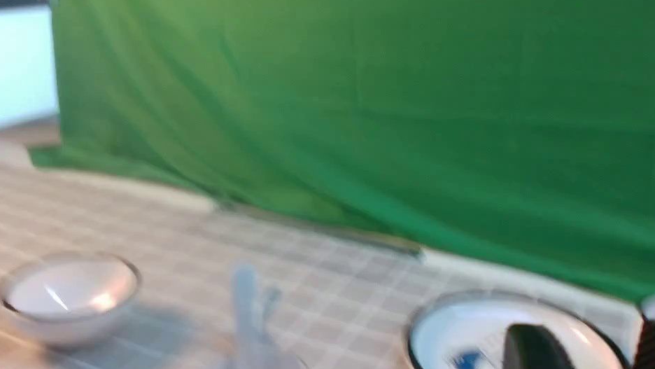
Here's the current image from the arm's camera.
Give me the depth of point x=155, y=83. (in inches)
About 35.3 in.
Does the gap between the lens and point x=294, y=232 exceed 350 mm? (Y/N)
Y.
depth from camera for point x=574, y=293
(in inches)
About 26.0 in.
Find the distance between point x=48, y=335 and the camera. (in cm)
About 53.5 cm.
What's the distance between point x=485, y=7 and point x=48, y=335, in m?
About 0.515 m.
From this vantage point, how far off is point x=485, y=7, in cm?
About 66.0 cm.
